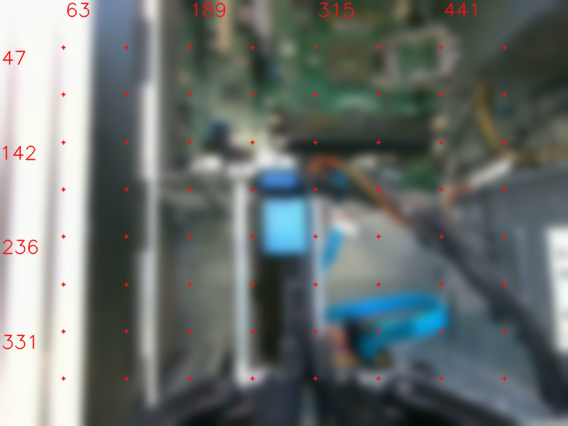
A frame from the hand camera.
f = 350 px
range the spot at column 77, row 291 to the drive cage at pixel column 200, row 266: 10.9 cm
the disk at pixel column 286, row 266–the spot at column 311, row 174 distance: 9.4 cm
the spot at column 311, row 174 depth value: 24.6 cm
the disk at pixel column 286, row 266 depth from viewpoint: 17.2 cm
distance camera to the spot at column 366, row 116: 32.0 cm
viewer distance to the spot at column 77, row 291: 30.7 cm
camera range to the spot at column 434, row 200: 33.1 cm
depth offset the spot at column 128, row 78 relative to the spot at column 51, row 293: -15.2 cm
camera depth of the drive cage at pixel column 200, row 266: 31.5 cm
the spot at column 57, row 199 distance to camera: 31.4 cm
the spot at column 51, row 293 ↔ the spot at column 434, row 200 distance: 35.7 cm
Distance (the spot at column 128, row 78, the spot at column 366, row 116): 22.3 cm
